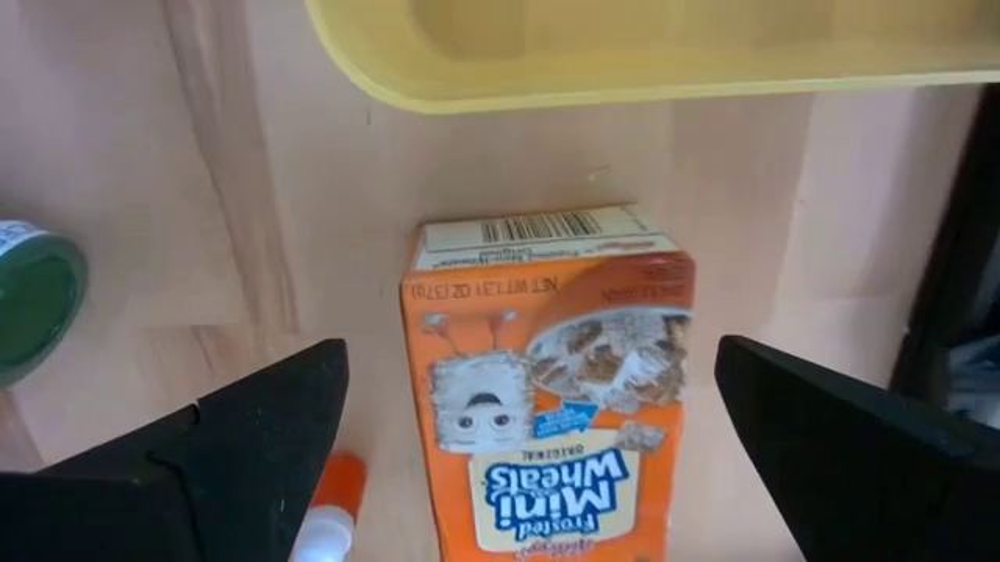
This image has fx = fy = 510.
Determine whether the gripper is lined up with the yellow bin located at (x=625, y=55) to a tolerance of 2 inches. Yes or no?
No.
